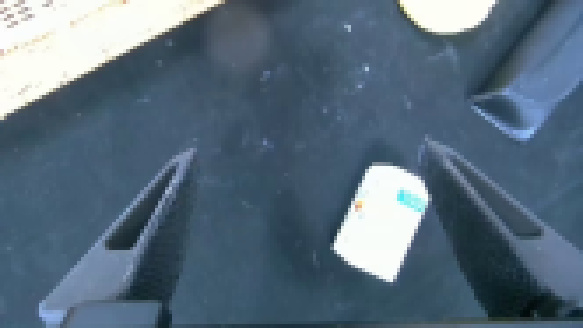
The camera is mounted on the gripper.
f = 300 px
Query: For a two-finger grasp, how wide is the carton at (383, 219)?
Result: 0.051m.
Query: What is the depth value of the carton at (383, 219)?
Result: 0.215m.
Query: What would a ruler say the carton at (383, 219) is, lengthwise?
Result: 0.078m.
